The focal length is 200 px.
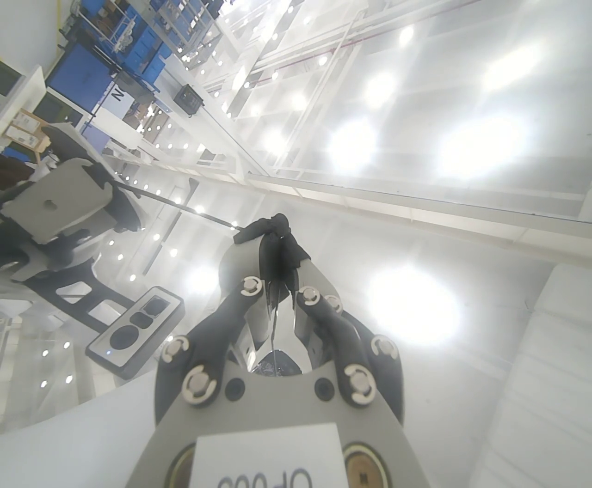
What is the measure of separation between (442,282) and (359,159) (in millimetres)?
2039

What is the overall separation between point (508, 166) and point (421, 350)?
6.812ft

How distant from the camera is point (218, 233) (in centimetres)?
495.2

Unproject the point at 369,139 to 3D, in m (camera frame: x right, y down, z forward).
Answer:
(1.319, -1.593, 3.198)

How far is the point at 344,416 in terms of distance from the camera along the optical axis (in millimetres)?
61

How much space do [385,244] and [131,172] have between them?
25.348 feet

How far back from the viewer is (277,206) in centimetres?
406.9

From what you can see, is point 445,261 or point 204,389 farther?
point 445,261

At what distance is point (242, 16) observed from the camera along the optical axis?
5.32 m

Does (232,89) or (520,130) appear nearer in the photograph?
(520,130)

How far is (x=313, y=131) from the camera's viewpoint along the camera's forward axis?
3.88 metres

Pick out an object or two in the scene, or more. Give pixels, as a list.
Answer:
- strip [185,208]

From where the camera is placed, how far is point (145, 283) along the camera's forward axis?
17.902 ft

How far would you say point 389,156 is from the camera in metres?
3.02

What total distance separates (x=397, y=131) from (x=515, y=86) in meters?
1.19

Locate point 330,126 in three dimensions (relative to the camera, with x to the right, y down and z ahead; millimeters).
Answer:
(846, -2147, 3812)

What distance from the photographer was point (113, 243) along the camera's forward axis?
19.809 ft

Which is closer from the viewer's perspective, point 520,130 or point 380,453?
point 380,453
